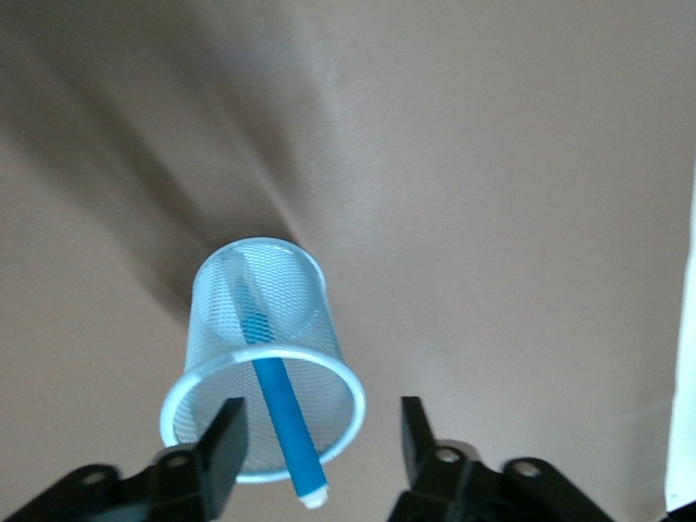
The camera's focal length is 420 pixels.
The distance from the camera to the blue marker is 194 mm.
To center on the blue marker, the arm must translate left.
